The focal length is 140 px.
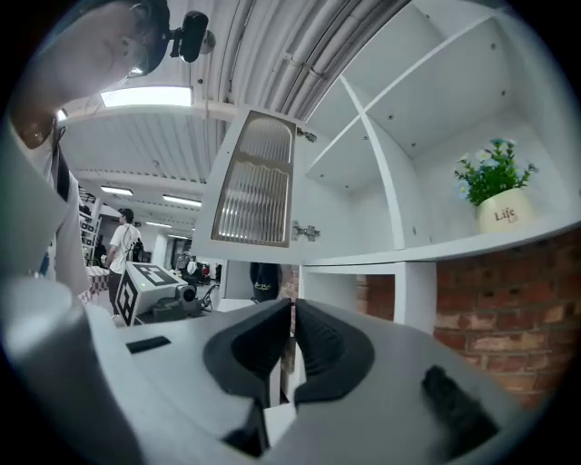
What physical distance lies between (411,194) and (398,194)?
0.253ft

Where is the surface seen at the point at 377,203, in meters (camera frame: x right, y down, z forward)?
(0.309, -0.101, 0.446)

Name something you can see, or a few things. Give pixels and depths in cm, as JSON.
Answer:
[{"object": "door", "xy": [259, 186], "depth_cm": 40.3}]

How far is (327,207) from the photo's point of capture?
1.595ft

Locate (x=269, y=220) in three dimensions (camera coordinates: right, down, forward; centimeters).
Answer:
(-6.6, -3.3, 39.0)

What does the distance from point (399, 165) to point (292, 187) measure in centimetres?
31.5

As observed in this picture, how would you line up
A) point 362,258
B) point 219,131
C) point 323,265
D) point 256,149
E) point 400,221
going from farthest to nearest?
1. point 219,131
2. point 256,149
3. point 323,265
4. point 362,258
5. point 400,221

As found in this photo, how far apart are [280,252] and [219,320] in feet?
1.04

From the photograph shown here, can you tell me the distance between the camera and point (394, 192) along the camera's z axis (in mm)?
175

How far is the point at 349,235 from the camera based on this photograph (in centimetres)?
50.0

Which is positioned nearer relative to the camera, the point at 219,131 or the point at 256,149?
the point at 256,149

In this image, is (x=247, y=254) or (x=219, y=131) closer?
(x=247, y=254)

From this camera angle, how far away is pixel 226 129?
1525 mm

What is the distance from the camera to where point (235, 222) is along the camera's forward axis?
351 millimetres

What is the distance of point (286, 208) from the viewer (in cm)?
42.1

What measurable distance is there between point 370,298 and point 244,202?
0.58 meters

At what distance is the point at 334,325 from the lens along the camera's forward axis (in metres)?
0.07

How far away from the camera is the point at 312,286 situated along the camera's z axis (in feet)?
1.26
